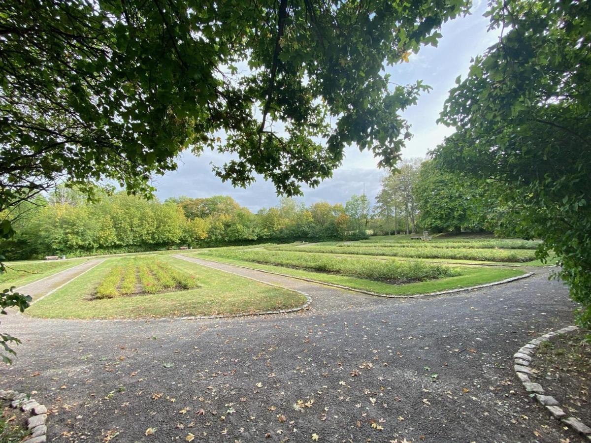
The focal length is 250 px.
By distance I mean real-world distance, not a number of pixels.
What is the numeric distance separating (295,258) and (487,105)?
15.9m

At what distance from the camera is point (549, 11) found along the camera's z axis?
2414mm

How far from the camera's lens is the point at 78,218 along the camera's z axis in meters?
37.8

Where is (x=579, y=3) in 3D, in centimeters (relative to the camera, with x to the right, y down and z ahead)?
(234, -179, 204)

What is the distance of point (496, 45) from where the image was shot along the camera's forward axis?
272 cm

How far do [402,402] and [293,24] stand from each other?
4826mm

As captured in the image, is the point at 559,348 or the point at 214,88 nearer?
the point at 214,88

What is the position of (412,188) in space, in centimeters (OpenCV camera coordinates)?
(2021, -563, 4275)

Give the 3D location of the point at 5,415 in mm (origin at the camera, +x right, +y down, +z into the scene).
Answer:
(-3372, 2260, 2891)

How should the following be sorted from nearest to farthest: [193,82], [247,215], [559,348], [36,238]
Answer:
[193,82] < [559,348] < [36,238] < [247,215]

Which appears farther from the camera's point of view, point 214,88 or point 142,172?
point 142,172

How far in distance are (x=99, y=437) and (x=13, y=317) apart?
8.20 m

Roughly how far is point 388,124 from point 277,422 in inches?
143

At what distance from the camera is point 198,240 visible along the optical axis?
52500mm

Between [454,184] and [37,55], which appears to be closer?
[37,55]

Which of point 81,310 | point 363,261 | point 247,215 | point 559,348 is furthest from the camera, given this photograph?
point 247,215

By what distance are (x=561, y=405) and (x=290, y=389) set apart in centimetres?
311

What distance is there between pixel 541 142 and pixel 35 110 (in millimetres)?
7210

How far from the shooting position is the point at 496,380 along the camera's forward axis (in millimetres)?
3320

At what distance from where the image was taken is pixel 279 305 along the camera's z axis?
7.39 metres

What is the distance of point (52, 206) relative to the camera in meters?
37.9

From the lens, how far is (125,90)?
2.79m

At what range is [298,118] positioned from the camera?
3977 millimetres
